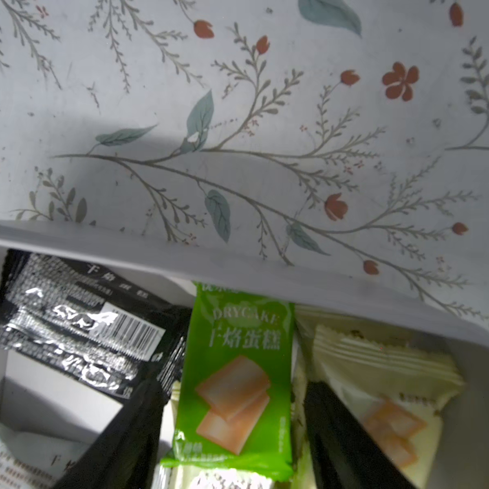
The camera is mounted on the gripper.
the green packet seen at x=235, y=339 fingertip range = 1.9cm
